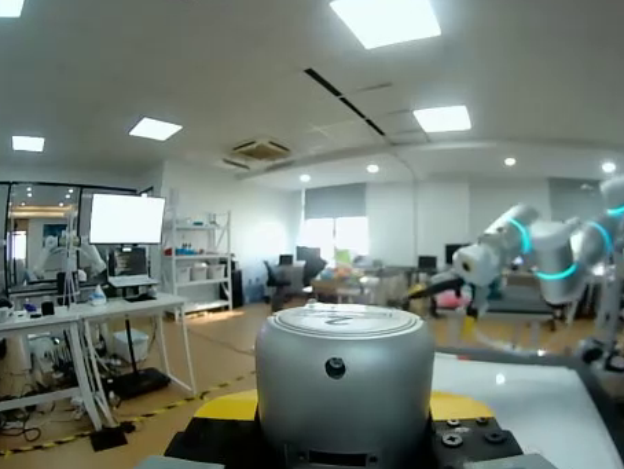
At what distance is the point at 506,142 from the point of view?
3.13 m

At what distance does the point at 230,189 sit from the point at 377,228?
2.92m

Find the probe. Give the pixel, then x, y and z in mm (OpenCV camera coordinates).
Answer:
(345, 396), at (7, 39, 62)

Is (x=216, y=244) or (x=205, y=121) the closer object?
(x=205, y=121)

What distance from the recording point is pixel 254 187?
5934 mm

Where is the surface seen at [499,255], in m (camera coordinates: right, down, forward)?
(0.382, 0.034, 0.508)

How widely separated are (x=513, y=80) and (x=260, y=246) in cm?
524.5

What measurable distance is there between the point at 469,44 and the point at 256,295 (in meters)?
5.49

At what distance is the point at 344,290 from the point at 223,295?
3.58 metres

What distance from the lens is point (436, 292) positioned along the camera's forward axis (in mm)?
565

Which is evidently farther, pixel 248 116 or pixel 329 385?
pixel 248 116

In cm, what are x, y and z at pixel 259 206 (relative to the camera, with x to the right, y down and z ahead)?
(-110.5, -58.1, 600.3)

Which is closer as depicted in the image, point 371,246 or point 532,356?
point 532,356

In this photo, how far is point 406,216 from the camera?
5.13 m

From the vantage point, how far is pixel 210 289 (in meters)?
5.02

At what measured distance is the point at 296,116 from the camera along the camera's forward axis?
326.5cm

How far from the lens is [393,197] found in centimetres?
525.7

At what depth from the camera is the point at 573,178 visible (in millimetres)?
3491
